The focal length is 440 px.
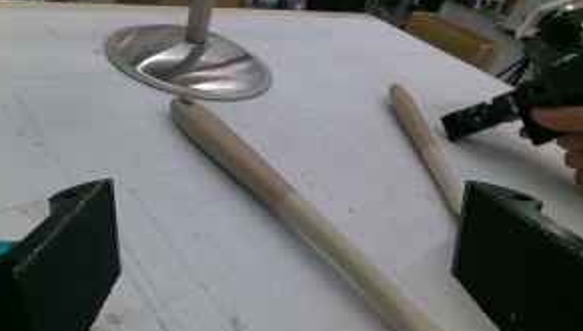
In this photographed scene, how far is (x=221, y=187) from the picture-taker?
0.833 ft

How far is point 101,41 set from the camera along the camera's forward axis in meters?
0.37

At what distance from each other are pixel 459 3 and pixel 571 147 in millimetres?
4157

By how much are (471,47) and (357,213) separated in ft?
6.48

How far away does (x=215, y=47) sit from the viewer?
15.94 inches

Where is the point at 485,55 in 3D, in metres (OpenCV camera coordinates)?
(0.870, -0.496, 2.089)

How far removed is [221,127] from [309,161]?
0.07 m

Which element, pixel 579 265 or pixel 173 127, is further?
pixel 173 127

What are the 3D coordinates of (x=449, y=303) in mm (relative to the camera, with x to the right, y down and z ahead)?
(82, 73, 235)

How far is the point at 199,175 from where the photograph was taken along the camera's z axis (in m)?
0.26

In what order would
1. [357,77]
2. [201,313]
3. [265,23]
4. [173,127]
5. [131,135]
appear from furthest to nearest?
[265,23] → [357,77] → [173,127] → [131,135] → [201,313]

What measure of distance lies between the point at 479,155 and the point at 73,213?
39.8 cm

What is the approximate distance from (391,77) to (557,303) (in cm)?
46.9

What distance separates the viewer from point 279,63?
1.475 ft

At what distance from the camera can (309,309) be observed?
20.0 centimetres

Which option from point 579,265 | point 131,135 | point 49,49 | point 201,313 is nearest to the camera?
point 579,265

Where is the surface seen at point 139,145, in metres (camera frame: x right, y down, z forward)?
(-0.094, -0.012, 0.262)

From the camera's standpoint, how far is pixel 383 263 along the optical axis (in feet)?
0.80

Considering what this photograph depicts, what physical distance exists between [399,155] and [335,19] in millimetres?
368

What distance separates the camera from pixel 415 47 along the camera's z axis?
0.67 meters

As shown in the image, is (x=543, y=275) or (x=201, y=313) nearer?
(x=543, y=275)

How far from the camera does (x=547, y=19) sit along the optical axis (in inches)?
15.68

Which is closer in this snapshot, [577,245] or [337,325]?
[577,245]
